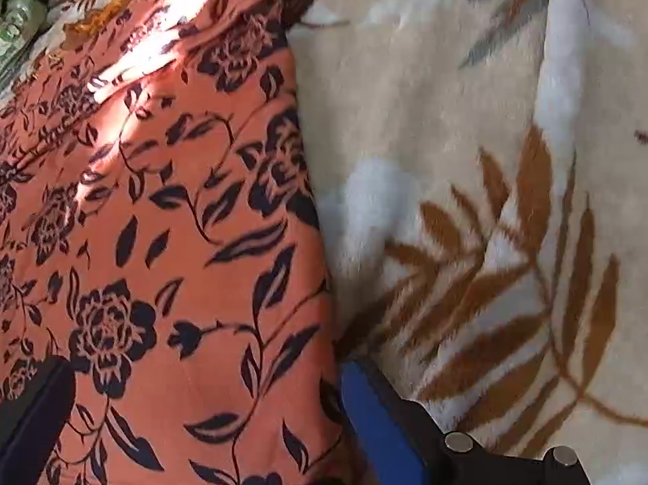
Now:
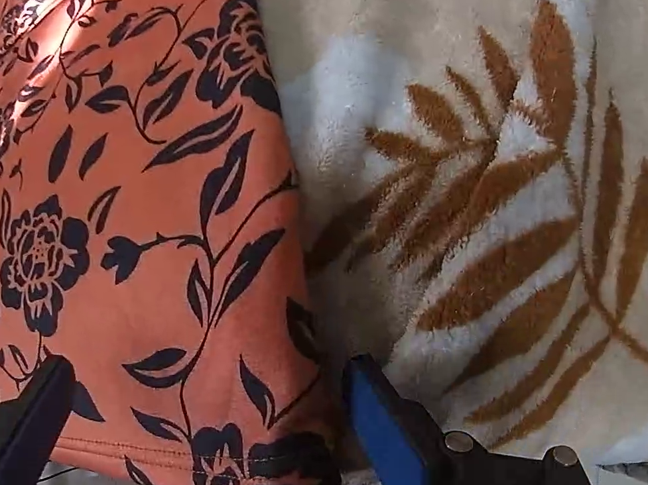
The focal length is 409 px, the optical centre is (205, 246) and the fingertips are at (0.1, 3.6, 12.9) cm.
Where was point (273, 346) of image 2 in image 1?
[309, 414]
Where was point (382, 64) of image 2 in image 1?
[400, 183]
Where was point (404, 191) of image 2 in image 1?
[412, 292]
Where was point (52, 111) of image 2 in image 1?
[115, 200]
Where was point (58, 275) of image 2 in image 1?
[127, 349]
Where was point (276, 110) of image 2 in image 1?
[315, 225]
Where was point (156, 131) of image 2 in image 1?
[214, 232]
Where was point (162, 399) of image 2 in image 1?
[216, 453]
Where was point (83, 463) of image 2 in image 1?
out of view
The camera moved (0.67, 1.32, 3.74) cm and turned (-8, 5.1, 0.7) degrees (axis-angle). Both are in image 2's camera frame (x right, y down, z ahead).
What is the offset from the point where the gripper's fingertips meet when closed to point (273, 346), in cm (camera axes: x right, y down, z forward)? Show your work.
Match in image 1: (309, 414)
Lens distortion: too large to triangulate
Depth by eye ≈ 12.1 cm
Right of the camera ≈ 2.1 cm
Down from the camera ≈ 3.1 cm
From the fingertips = (right, down, depth) − fingertips = (2.1, 3.1, 12.1) − (0.1, 3.6, 12.9) = (2.0, -0.5, -0.8) cm
If I closed now, would that point be between the fingertips? yes
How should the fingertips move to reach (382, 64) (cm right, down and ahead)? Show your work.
Match in image 1: (400, 183)
Lens distortion: too large to triangulate
Depth by eye ≈ 12.0 cm
Right of the camera ≈ 6.0 cm
Down from the camera ≈ -6.2 cm
From the fingertips = (right, down, depth) − fingertips = (6.0, -6.2, 12.0) − (0.1, 3.6, 12.9) = (5.9, -9.8, -0.9) cm
If I closed now, would that point be between the fingertips? no
